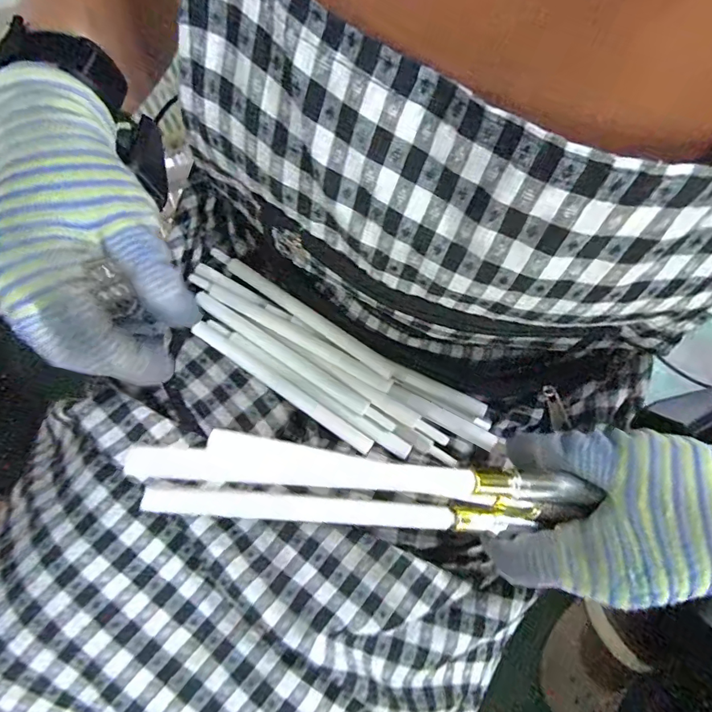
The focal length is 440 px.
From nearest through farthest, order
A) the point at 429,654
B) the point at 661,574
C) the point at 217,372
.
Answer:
the point at 661,574
the point at 429,654
the point at 217,372

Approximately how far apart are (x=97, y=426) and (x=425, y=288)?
19.3 cm

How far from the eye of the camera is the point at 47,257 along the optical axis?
7.37 inches

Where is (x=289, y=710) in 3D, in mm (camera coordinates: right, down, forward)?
(-33, 177, 217)

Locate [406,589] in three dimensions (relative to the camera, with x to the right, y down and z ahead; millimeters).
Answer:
(27, 124, 231)

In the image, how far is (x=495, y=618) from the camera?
0.250 metres

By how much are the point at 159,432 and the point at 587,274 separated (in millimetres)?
226

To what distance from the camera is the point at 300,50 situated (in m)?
0.153

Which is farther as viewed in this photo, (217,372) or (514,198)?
(217,372)

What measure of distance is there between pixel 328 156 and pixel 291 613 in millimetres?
212

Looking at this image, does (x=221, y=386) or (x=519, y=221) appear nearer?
(x=519, y=221)

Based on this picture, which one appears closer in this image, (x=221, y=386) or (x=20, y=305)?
(x=20, y=305)

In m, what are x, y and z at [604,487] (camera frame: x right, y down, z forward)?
(0.113, 0.060, 0.198)

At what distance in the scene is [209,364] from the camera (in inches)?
11.00

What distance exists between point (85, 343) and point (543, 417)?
10.14 inches

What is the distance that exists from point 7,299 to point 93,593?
0.501 ft

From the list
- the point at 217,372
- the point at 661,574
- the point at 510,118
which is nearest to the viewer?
the point at 510,118

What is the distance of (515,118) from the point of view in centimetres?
13.5

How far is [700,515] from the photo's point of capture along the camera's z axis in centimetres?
17.8

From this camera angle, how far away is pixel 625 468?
19.6 cm

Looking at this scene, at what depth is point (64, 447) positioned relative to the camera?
0.900ft

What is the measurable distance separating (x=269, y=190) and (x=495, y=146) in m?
0.105

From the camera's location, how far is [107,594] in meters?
0.227
